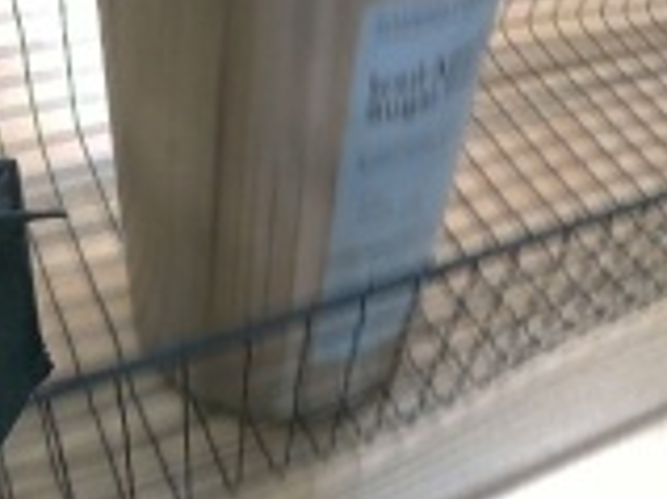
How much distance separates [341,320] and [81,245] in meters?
0.106

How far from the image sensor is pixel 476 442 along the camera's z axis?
0.849ft

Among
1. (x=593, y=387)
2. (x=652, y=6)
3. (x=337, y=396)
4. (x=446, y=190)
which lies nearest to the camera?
(x=446, y=190)

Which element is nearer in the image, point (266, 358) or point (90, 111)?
point (266, 358)

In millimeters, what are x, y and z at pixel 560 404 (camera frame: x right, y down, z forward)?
(67, 46, 270)

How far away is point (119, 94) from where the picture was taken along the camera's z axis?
0.192 meters

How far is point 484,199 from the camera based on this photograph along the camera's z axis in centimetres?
32.2

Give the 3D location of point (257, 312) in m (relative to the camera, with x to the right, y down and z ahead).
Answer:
(-0.017, 0.015, 0.215)

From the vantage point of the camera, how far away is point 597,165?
34.0cm

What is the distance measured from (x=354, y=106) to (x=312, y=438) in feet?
0.376

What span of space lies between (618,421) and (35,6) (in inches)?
10.84

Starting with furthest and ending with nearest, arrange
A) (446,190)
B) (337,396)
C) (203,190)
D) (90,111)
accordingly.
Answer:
(90,111) > (337,396) > (446,190) > (203,190)

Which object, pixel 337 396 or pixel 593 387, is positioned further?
pixel 593 387

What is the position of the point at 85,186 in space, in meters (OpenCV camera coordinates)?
(-0.083, -0.021, 0.308)

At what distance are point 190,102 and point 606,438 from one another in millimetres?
161

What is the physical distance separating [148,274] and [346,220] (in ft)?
0.192

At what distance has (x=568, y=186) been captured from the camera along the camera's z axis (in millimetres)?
330

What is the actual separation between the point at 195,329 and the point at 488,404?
0.093m

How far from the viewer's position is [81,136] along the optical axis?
1.062ft

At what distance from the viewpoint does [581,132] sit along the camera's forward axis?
0.351 m

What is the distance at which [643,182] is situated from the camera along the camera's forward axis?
336 millimetres

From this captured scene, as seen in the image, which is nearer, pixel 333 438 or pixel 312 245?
pixel 312 245

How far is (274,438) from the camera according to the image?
25.3cm
